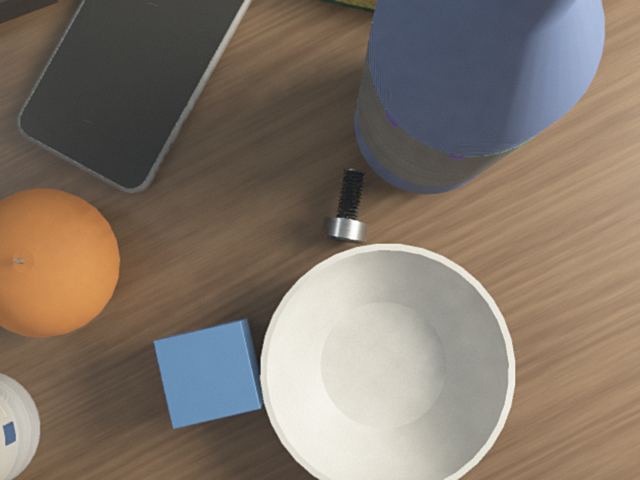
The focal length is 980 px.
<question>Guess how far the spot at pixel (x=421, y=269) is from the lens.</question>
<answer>48.0 cm</answer>
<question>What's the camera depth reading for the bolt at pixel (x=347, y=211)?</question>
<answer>48.8 cm</answer>
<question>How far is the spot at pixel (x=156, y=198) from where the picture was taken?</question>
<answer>50.6 cm</answer>
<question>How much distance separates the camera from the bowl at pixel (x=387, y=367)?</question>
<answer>49.8 cm</answer>
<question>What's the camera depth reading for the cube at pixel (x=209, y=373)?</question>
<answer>46.0 cm</answer>
